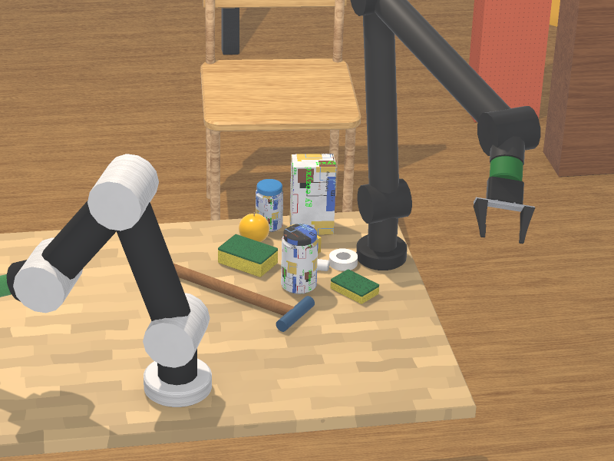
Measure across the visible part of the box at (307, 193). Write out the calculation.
Physical size ≈ 9.9 cm
Edges: (290, 193), (334, 194)
Apparent size = √((334 − 290)² + (194 − 193)²) = 44 px
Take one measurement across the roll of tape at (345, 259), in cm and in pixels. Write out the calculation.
Physical size ≈ 6.0 cm
Edges: (329, 259), (357, 259)
Apparent size = 357 − 329 = 28 px
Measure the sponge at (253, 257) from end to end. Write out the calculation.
Physical size ≈ 12.7 cm
Edges: (219, 246), (275, 264)
Apparent size = √((275 − 219)² + (264 − 246)²) = 59 px
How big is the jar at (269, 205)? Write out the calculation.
Physical size ≈ 10.2 cm
Edges: (269, 179), (269, 224)
Apparent size = 224 − 179 = 45 px
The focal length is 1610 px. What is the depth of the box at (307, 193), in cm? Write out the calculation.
Depth = focal length × physical size / apparent size = 1610 × 9.9 / 44 = 362.2 cm
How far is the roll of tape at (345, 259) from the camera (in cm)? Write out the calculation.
Depth = focal length × physical size / apparent size = 1610 × 6.0 / 28 = 345.0 cm
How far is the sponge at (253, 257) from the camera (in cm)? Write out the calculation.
Depth = focal length × physical size / apparent size = 1610 × 12.7 / 59 = 346.6 cm
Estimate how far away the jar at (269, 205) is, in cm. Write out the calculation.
Depth = focal length × physical size / apparent size = 1610 × 10.2 / 45 = 364.9 cm
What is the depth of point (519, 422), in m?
4.060
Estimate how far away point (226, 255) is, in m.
3.493
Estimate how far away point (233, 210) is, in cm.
494.7
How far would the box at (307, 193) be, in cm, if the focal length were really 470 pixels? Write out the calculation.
Depth = focal length × physical size / apparent size = 470 × 9.9 / 44 = 105.8 cm
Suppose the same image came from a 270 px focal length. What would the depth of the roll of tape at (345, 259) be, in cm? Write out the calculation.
Depth = focal length × physical size / apparent size = 270 × 6.0 / 28 = 57.9 cm
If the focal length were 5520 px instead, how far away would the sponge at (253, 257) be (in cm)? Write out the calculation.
Depth = focal length × physical size / apparent size = 5520 × 12.7 / 59 = 1188.2 cm
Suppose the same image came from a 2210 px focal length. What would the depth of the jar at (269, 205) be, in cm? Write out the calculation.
Depth = focal length × physical size / apparent size = 2210 × 10.2 / 45 = 500.9 cm
